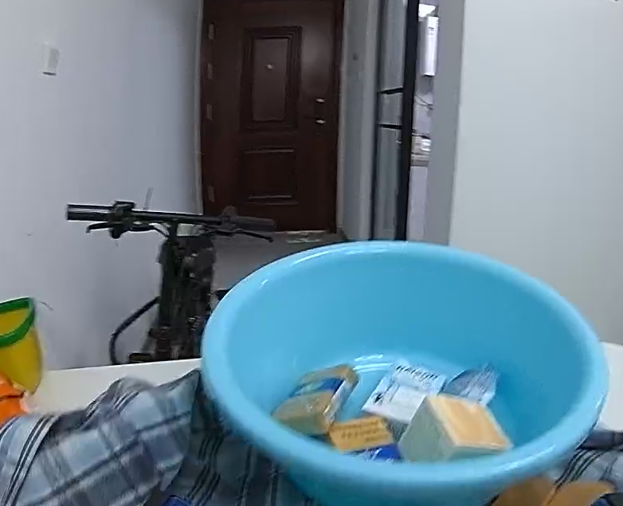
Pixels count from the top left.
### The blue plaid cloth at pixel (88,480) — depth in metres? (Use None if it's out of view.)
Depth: 0.237 metres.

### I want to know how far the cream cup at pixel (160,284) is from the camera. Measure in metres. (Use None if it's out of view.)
None

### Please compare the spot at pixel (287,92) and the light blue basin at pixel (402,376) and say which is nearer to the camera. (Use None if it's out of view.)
Closer: the light blue basin at pixel (402,376)

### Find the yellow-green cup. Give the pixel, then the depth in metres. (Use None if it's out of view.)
(0,344), 0.472 metres

